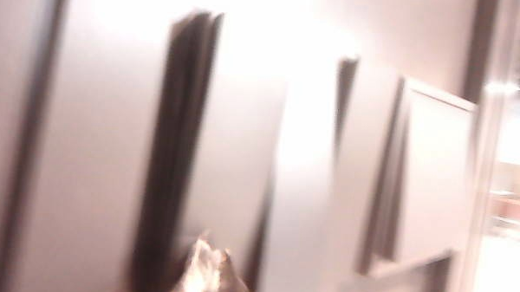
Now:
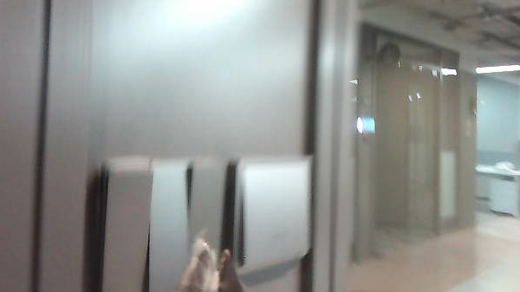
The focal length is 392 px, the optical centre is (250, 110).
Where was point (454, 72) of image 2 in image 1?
hidden
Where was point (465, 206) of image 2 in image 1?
hidden
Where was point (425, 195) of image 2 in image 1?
hidden
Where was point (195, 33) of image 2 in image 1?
out of view
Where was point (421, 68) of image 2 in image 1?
hidden
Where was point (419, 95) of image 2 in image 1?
hidden
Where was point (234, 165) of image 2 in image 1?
[398, 86]
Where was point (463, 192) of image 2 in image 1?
hidden
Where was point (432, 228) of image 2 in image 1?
hidden
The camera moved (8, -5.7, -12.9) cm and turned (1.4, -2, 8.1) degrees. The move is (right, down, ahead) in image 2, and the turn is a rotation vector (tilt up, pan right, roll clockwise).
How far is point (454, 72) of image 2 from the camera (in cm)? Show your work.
Match in image 1: hidden, so can't triangulate
Estimated depth ≈ 329.6 cm
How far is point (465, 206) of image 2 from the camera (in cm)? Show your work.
Match in image 1: hidden, so can't triangulate
Estimated depth ≈ 327.2 cm
